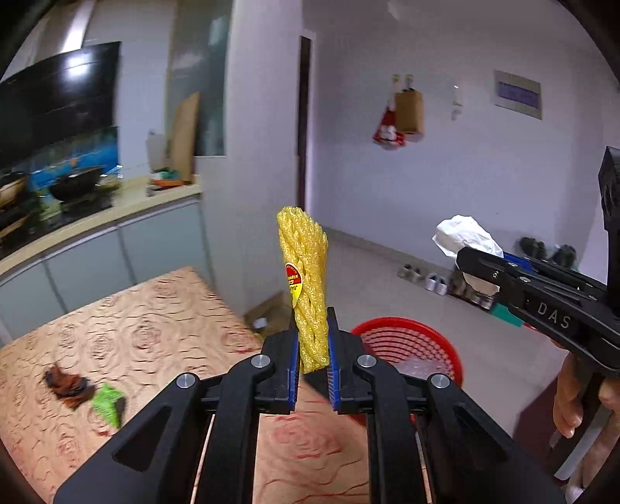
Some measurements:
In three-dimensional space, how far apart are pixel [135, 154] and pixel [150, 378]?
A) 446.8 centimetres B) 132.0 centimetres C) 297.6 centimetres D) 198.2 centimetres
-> B
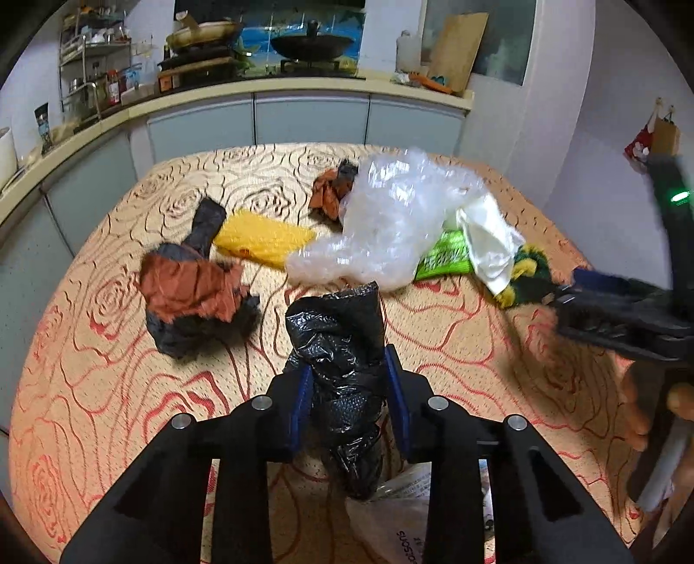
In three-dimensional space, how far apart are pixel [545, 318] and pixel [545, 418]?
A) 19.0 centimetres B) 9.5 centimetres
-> B
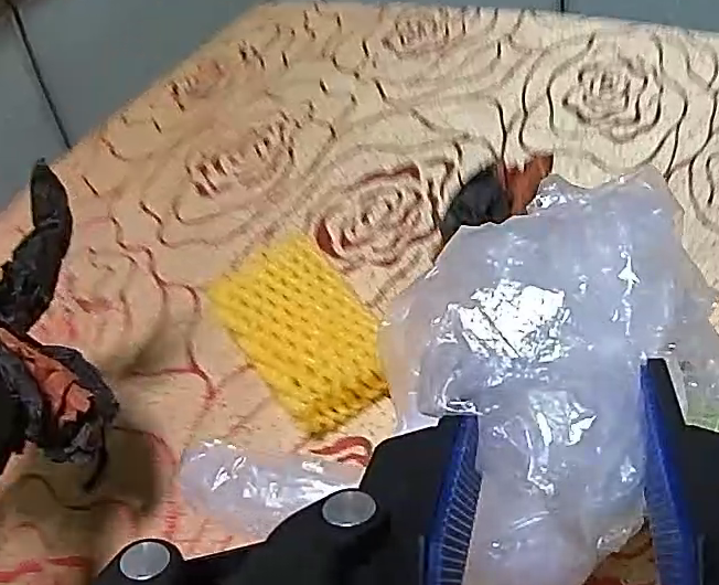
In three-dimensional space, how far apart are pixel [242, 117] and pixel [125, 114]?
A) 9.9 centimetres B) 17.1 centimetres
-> A
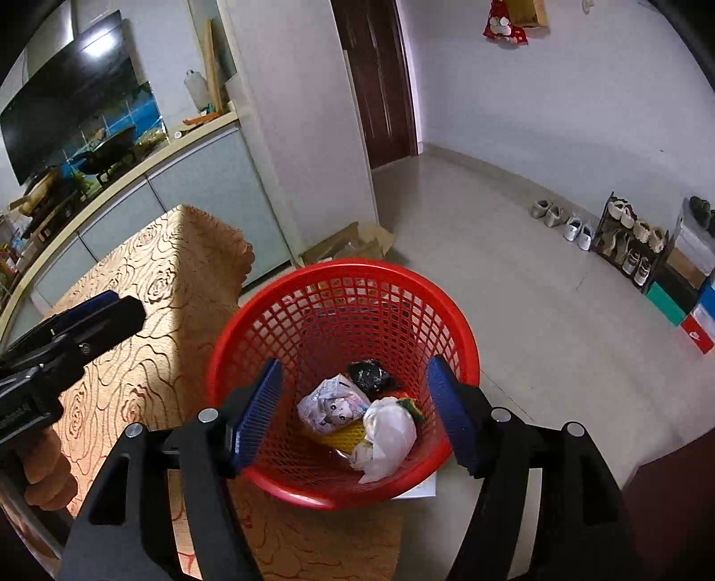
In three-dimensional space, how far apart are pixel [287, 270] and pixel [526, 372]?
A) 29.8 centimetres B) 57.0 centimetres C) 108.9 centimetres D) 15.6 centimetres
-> C
